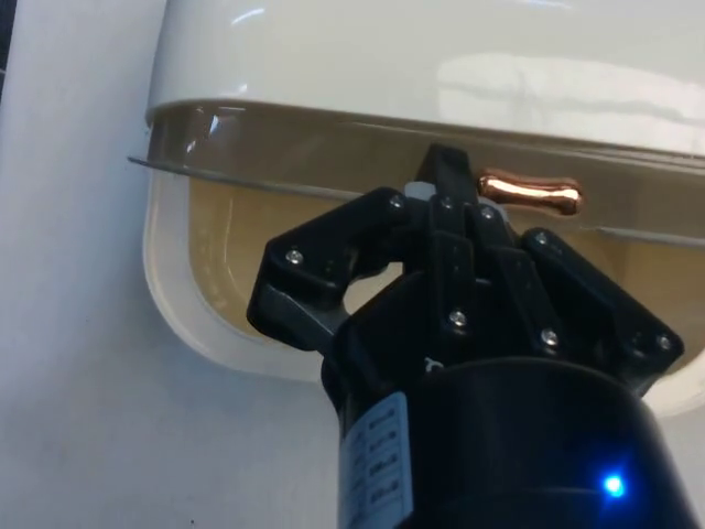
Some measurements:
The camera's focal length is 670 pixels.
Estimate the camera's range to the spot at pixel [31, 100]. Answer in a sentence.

Its depth is about 51.4 centimetres.

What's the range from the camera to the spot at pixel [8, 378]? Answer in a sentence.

It's 51.2 centimetres away.

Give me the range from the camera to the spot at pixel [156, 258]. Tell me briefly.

Roughly 39.1 centimetres from the viewpoint.

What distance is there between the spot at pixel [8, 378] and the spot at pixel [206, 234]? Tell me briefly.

Around 20.0 centimetres.

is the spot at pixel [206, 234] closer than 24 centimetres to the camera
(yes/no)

no

